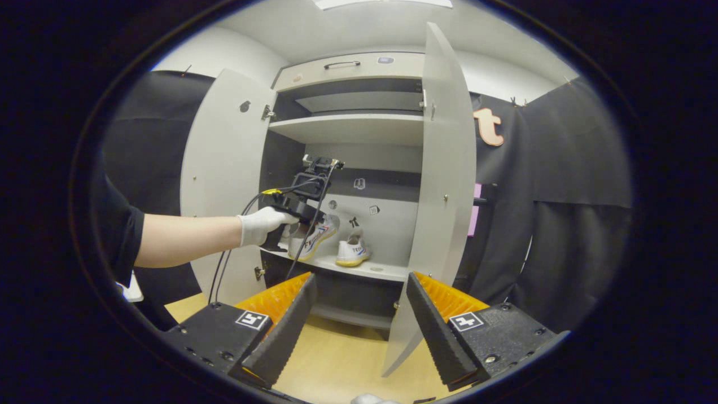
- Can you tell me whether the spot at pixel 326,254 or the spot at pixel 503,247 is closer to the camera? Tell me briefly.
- The spot at pixel 326,254, I think.
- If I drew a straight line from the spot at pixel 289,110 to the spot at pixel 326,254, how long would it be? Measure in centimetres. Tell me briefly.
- Close to 60.1 centimeters.
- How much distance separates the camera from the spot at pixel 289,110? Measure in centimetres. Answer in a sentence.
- I'd say 56.0 centimeters.
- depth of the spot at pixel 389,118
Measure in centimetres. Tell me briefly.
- Somewhere near 40.9 centimeters.
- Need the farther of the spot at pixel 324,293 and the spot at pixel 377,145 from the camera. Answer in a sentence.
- The spot at pixel 377,145 is more distant.
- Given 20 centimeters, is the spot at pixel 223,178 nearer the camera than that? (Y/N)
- N
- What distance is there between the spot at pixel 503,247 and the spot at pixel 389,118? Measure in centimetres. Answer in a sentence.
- The distance is about 96.7 centimeters.
